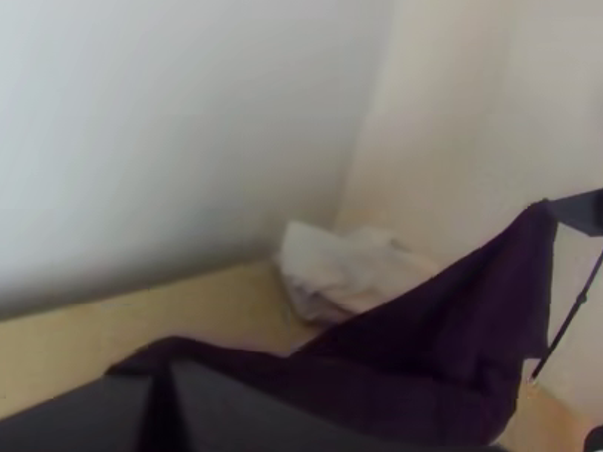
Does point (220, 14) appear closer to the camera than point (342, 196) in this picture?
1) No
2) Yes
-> 2
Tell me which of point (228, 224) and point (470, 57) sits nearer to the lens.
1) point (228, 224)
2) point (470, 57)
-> 1
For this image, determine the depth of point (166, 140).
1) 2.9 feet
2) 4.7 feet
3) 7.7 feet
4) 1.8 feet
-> 1
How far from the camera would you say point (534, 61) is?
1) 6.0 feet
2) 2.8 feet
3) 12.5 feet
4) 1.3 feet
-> 1
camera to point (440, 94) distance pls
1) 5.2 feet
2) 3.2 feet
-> 1
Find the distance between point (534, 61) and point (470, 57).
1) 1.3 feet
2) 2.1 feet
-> 1
